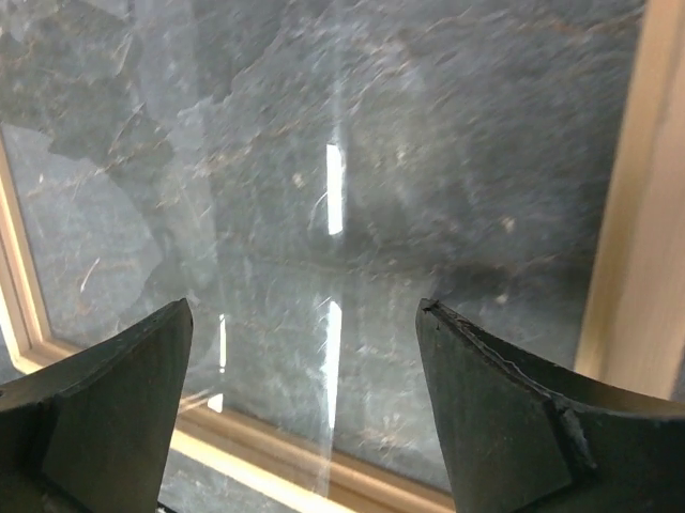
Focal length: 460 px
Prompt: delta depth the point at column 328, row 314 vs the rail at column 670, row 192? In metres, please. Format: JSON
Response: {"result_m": 0.074}

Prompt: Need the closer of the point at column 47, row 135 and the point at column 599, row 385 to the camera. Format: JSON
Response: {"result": "point at column 599, row 385"}

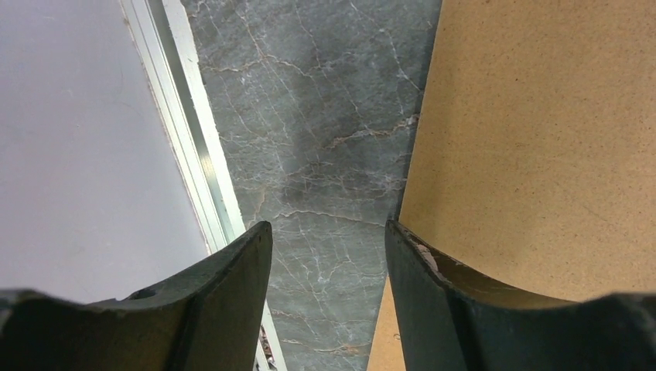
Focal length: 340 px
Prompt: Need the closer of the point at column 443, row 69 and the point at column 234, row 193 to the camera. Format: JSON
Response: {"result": "point at column 443, row 69"}

